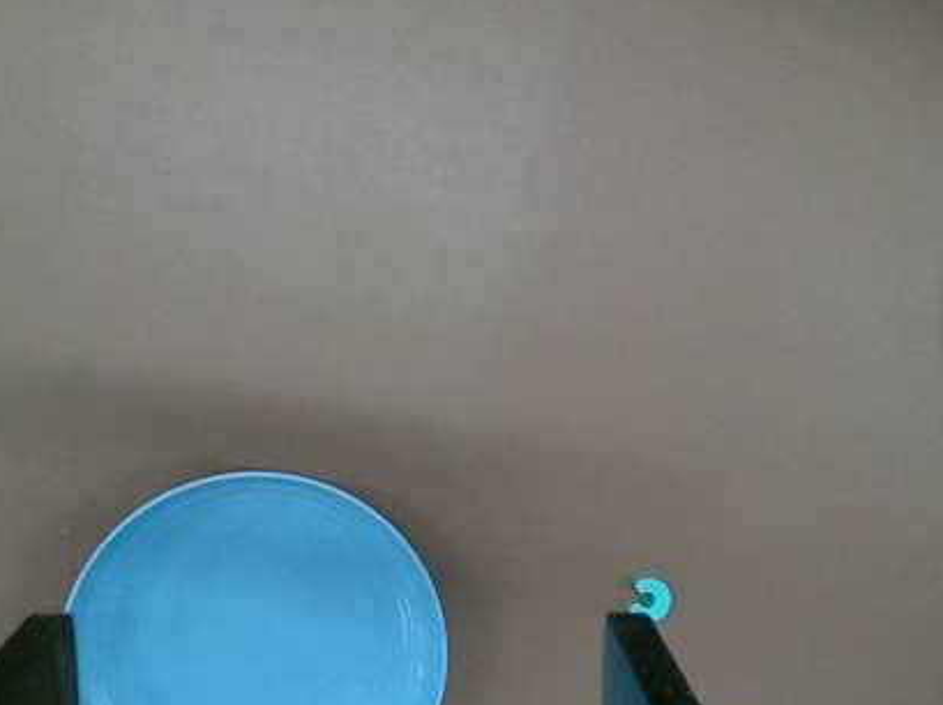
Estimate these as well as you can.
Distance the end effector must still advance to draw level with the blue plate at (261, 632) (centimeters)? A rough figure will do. Approximately 30 cm.
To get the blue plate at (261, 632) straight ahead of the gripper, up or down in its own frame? It's down in the gripper's frame.
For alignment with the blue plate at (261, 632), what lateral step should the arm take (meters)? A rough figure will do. About 0.06 m to the left.
